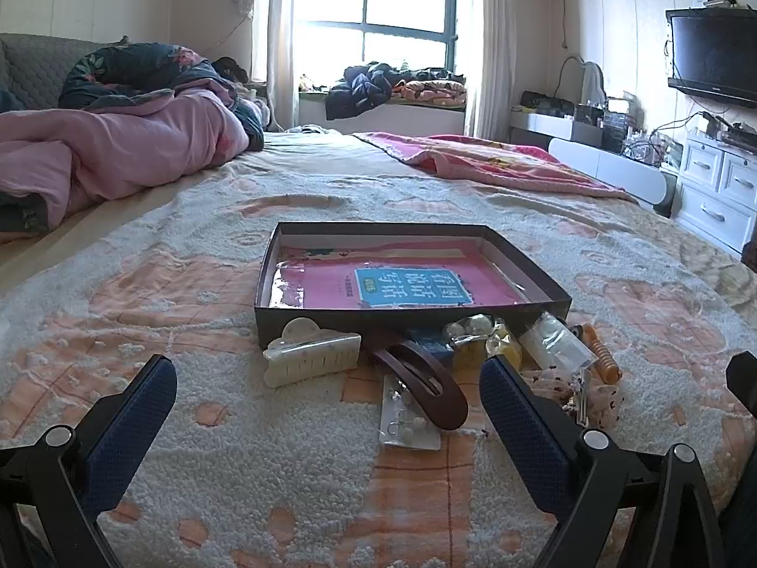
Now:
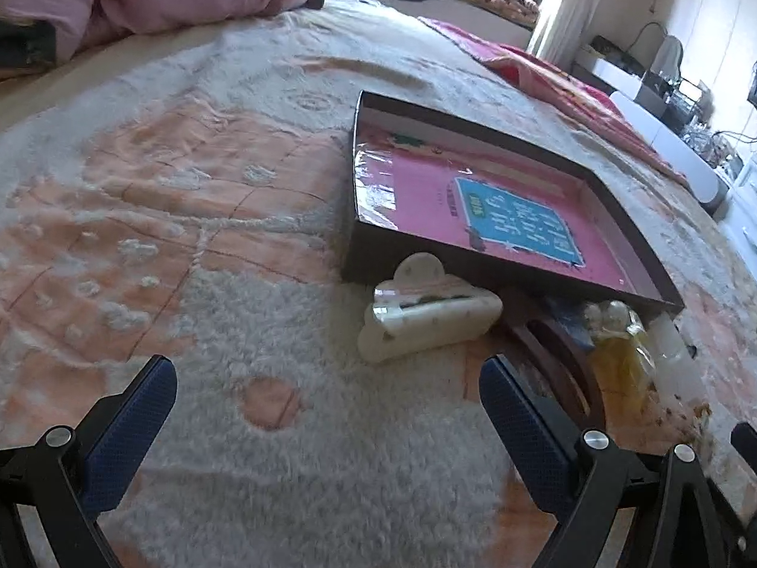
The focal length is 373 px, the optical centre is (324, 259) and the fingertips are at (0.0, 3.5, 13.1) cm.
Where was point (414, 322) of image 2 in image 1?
[289, 356]
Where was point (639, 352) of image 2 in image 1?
[499, 345]
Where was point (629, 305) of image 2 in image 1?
[496, 315]
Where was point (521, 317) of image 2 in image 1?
[382, 345]
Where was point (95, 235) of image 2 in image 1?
[103, 343]
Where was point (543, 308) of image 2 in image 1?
[403, 336]
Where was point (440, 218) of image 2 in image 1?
[337, 300]
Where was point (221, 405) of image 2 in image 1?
[182, 417]
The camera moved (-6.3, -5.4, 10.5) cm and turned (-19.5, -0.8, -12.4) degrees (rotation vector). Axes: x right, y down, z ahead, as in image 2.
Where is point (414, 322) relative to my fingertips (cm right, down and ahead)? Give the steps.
Same point in image 1: (289, 356)
Lens distortion: small
Without the rotation = (289, 356) rotated by (19.5, 0.8, 12.4) degrees = (289, 219)
Disparity in x = 289 - 414 = -125 px
Pixels from centre = 289 - 324 = -35 px
Depth = (focal length × move right - pixels from centre × move ahead) / disparity = (373 × (-6.3) - (-35) × 10.5) / (-125) = (-2349.9 - (-367.5)) / (-125) = -1982.4 / (-125) = 15.9 cm
Right of the camera ≈ 3.9 cm
Down from the camera ≈ 2.8 cm
From the fingertips = (right, down, depth) - fingertips = (3.9, 2.8, 15.9) - (0.0, 3.5, 13.1) = (3.9, -0.7, 2.8) cm
Is that point where the fingertips would close? no
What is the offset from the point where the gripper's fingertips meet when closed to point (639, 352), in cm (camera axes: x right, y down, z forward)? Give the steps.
Same point in image 1: (499, 345)
Lens distortion: too large to triangulate
Depth by eye ≈ 16.0 cm
Right of the camera ≈ 19.0 cm
Down from the camera ≈ 5.6 cm
From the fingertips = (right, down, depth) - fingertips = (19.0, 5.6, 16.0) - (0.0, 3.5, 13.1) = (19.0, 2.1, 2.9) cm
Is that point where the fingertips would close? no
